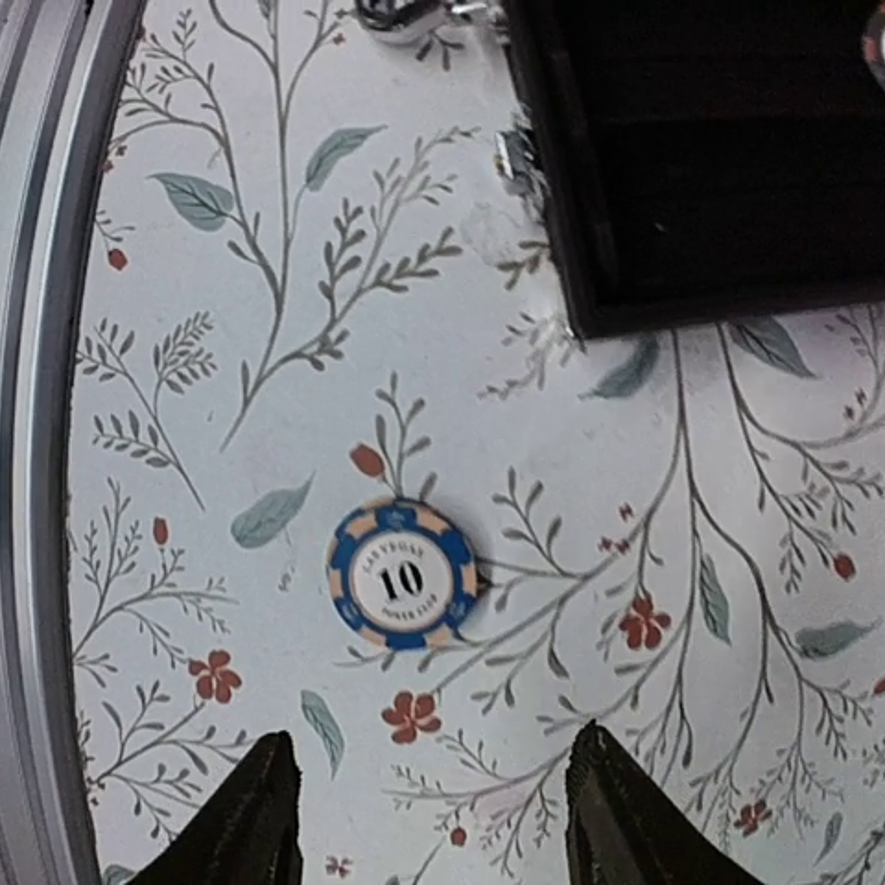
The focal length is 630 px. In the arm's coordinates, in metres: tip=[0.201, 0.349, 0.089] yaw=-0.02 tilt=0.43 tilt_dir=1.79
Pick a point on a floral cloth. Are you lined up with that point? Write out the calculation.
Floral cloth: at (740, 524)
Going straight down, the gripper lands at: (460, 621)
Gap right in the picture ≈ 0.081 m
Gap up in the picture ≈ 0.024 m
Picture right, in the arm's axes = (cos(yaw), sin(yaw)) = (cos(-0.02), sin(-0.02)) = (1.000, -0.020)
Picture up, in the arm's axes = (-sin(yaw), cos(yaw)) = (0.020, 1.000)
Move = gap right * picture right + gap up * picture up = 0.081 * (1.000, -0.020) + 0.024 * (0.020, 1.000) = (0.081, 0.022) m
Target = tip + move = (0.201, 0.349) + (0.081, 0.022) = (0.282, 0.371) m
Length of the move = sqrt(0.081^2 + 0.022^2) = 0.084 m
Lined up (within 0.02 m)? 0.084 >= 0.02, so no
